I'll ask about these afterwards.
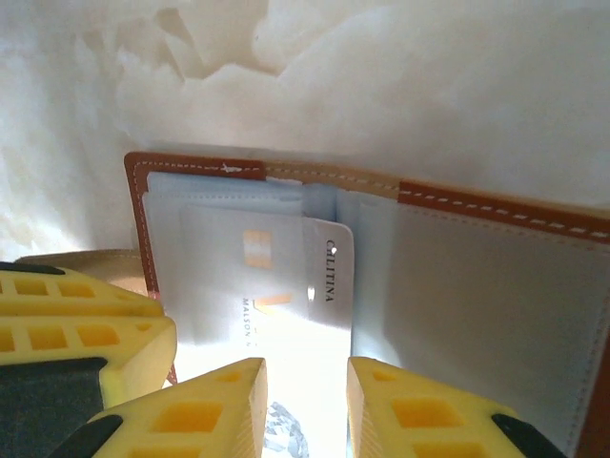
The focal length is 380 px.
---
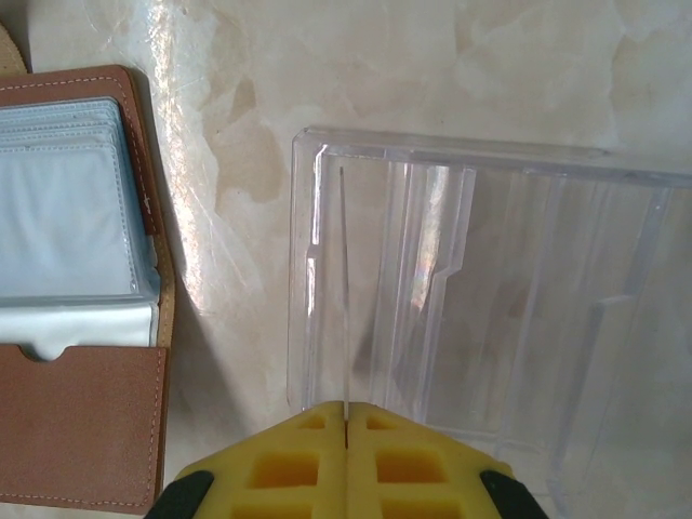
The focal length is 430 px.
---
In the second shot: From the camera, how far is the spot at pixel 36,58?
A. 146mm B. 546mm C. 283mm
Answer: A
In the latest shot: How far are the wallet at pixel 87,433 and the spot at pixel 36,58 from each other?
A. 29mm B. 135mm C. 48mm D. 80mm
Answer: B
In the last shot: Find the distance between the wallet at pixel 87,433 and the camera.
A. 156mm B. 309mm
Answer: A
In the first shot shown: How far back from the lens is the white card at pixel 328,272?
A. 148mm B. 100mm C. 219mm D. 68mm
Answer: B
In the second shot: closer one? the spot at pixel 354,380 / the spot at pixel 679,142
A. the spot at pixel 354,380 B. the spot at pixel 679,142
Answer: B
